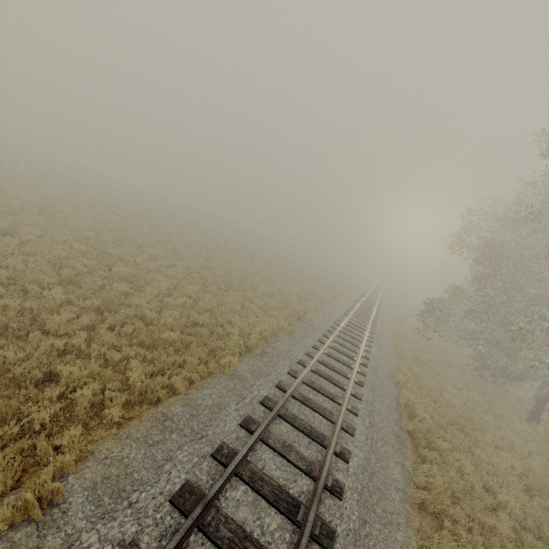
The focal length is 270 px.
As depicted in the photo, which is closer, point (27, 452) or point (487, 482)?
point (27, 452)

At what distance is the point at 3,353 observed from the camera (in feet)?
19.1

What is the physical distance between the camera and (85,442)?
5.19m

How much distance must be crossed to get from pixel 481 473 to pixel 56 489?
10950mm

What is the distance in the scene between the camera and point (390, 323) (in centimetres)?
2511

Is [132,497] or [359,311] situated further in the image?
[359,311]

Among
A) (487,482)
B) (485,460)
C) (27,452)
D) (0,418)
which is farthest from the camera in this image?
(485,460)

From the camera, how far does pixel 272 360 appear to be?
997 cm

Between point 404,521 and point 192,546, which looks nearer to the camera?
point 192,546

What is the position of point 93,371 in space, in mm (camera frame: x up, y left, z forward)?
(-2434, 4515, 6863)

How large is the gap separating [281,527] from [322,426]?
3066 millimetres

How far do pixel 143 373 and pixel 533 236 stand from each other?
70.1 feet

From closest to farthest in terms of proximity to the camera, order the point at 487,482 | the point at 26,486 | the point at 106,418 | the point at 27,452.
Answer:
1. the point at 26,486
2. the point at 27,452
3. the point at 106,418
4. the point at 487,482

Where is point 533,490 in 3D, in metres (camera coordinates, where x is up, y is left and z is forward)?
(-7.10, -8.54, 9.04)

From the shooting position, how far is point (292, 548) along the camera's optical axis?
4254 millimetres

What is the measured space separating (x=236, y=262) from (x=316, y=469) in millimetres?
19006

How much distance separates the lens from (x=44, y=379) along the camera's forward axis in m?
6.22

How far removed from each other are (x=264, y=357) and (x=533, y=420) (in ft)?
52.9

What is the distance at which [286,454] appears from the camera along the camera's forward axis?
5.88 m

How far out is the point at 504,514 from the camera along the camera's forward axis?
7457 mm

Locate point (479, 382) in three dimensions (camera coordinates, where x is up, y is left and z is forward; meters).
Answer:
(-7.46, -14.17, 19.02)

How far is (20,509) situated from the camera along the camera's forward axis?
354 centimetres
